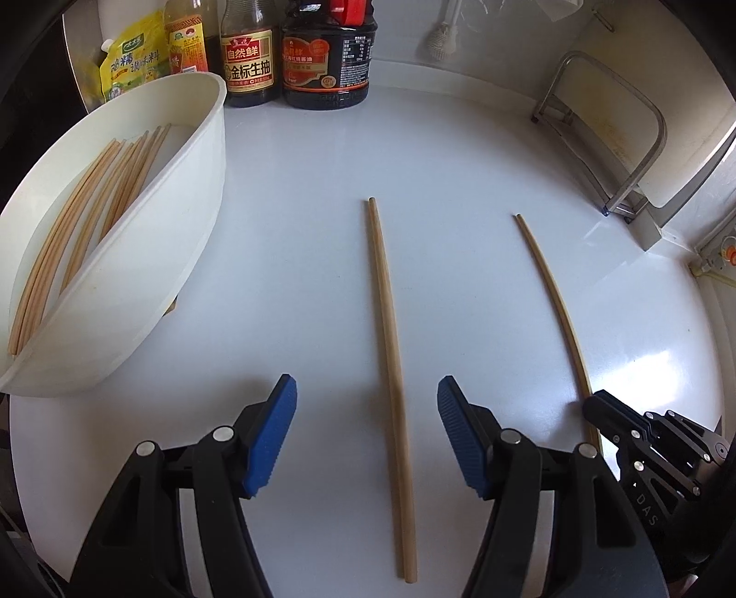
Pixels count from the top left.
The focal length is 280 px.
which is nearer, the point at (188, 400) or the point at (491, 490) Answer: point at (491, 490)
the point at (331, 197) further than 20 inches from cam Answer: Nope
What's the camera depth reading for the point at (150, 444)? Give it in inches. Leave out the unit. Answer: 2.4
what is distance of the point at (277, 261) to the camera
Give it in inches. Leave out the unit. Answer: 6.3
